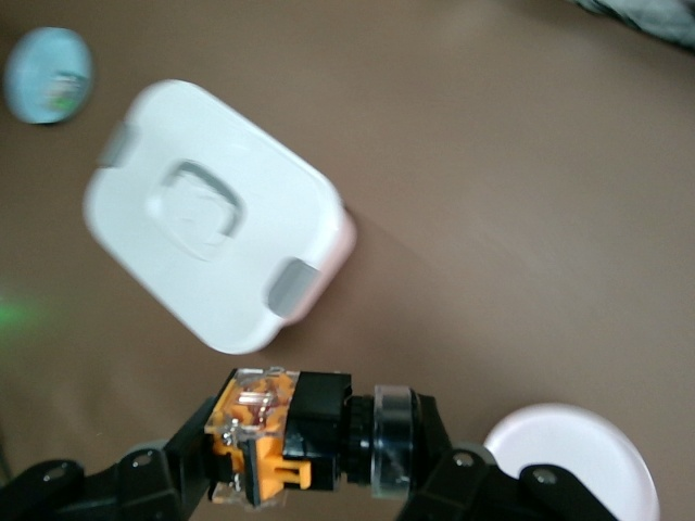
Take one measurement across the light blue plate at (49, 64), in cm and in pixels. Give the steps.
Physical size ≈ 18.7 cm
Edge pixels: (48, 27), (48, 123)
Size in pixels = 123 - 27 = 96 px
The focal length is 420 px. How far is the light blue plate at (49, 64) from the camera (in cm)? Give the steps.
Depth = focal length * physical size / size in pixels = 420 * 18.7 / 96 = 81.8 cm
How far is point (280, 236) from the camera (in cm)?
46.5
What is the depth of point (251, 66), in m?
0.673
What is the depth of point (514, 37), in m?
0.547
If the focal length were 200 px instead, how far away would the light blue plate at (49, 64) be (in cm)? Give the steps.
Depth = focal length * physical size / size in pixels = 200 * 18.7 / 96 = 39.0 cm
